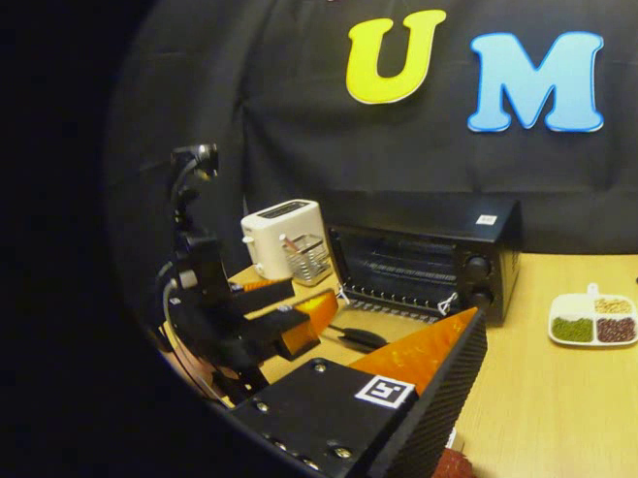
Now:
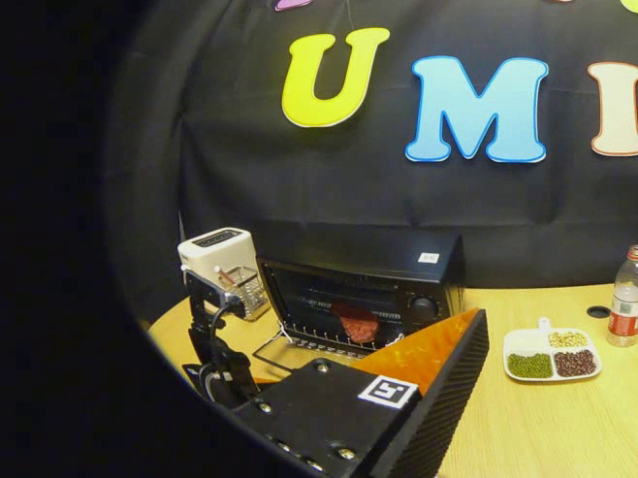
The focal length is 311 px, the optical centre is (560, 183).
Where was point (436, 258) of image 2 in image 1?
[493, 220]
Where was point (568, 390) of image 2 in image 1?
[605, 356]
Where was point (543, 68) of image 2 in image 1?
[598, 41]
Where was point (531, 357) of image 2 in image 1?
[575, 321]
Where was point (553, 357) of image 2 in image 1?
[595, 322]
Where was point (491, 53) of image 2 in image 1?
[546, 29]
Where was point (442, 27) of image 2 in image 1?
[496, 6]
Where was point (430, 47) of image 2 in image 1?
[486, 26]
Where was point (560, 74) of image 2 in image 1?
[616, 47]
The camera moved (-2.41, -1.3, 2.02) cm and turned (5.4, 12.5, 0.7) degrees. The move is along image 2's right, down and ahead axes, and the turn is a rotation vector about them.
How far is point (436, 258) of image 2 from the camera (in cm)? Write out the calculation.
Match in image 1: (493, 220)
Lens distortion: too large to triangulate
Depth by eye ~ 44.2 cm
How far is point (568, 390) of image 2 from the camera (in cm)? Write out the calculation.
Match in image 1: (605, 356)
Lens distortion: too large to triangulate
Depth by eye ~ 34.9 cm
